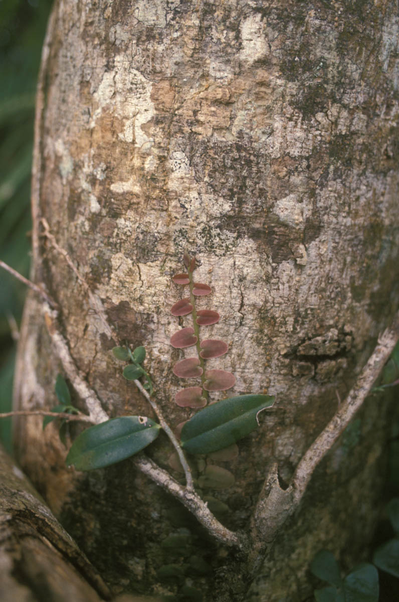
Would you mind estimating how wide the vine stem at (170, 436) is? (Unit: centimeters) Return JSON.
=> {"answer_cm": 0.4}
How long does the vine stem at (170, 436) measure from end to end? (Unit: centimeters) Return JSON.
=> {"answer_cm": 7.8}
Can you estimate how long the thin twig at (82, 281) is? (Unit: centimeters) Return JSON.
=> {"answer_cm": 9.7}
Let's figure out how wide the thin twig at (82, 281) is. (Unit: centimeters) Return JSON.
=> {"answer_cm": 0.4}
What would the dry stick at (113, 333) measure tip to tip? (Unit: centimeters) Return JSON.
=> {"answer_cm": 20.7}
